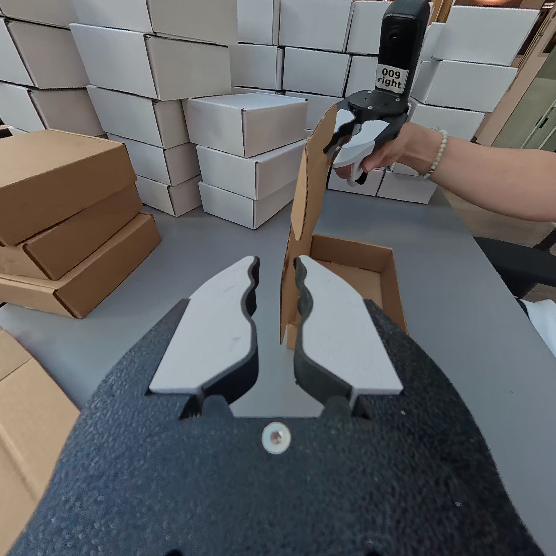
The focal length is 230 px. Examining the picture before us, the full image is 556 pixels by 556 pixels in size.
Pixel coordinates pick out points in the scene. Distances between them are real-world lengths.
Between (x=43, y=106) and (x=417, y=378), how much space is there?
453 mm

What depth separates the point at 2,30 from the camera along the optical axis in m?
0.234

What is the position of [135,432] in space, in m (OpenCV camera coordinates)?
(-0.033, 0.035, 0.053)

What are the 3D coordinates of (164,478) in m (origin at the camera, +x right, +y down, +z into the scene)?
(-0.021, 0.037, 0.043)

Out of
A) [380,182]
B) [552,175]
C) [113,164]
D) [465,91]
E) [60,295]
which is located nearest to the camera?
[60,295]

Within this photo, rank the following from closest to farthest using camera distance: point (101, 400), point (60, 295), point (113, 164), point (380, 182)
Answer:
point (101, 400) < point (60, 295) < point (113, 164) < point (380, 182)

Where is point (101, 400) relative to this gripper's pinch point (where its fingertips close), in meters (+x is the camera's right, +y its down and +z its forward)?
(-0.045, 0.042, -0.084)

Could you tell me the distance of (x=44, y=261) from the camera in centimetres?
20.9

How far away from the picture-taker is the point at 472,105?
370 millimetres

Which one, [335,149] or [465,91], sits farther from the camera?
[465,91]

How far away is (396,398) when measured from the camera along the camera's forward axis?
60 mm

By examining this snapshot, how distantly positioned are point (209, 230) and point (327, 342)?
339mm

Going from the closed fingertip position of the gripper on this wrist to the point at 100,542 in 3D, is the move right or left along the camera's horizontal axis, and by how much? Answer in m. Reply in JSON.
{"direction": "left", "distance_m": 0.028}

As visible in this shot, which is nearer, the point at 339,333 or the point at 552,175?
the point at 339,333

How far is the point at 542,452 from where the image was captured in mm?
181

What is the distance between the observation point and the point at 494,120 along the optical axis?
3.384m

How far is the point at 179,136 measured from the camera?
0.329m

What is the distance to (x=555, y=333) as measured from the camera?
0.299 metres

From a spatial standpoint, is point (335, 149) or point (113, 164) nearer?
point (113, 164)

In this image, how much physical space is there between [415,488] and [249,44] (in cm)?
52.7

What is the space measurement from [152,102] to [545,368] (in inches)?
20.43

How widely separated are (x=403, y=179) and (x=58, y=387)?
0.587 m

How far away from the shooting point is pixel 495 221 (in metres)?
2.017

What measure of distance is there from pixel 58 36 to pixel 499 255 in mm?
713

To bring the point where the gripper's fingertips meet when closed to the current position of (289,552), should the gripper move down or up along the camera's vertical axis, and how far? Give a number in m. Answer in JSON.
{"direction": "down", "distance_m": 0.053}

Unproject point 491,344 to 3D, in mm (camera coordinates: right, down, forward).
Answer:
(231, 71, 252)

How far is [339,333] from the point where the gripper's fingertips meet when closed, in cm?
7.4
